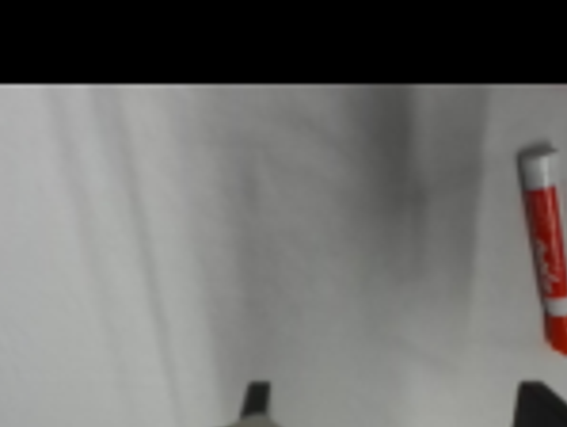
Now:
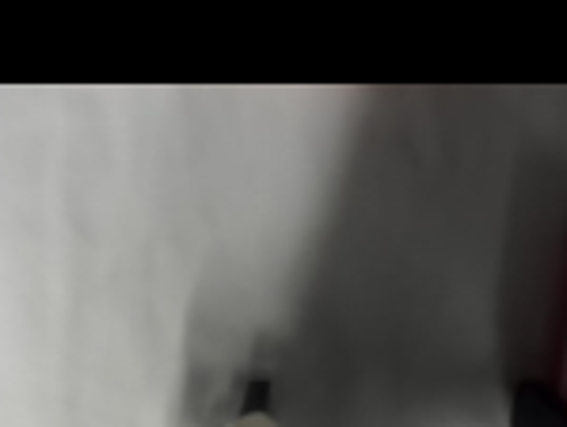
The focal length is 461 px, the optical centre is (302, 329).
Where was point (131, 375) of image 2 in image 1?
[520, 275]
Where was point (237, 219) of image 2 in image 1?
out of view
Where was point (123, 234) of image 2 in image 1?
[512, 199]
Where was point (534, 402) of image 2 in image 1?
on the gripper
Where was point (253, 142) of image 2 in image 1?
out of view
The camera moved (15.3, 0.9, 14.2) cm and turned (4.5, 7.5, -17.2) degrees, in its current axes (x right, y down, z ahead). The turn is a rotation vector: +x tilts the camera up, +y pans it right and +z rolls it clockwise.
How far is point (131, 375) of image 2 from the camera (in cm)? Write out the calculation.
In image 1: (520, 275)
Lens distortion: small
Without the rotation = (520, 275) rotated by (-4.5, -7.5, 17.2) degrees = (451, 367)
Parallax in x = 451 − 131 = 320 px
Pixels from centre = 451 − 302 = 149 px
Depth = (focal length × move right − pixels from centre × move ahead) ÷ parallax = (461 × 15.3 − 149 × 14.2) ÷ 320 = (7053.3 − 2115.8) ÷ 320 = 4937.5 ÷ 320 = 15.4 cm
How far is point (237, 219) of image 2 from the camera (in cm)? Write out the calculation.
In image 1: out of view, so can't triangulate
Depth by eye ≈ 13.8 cm
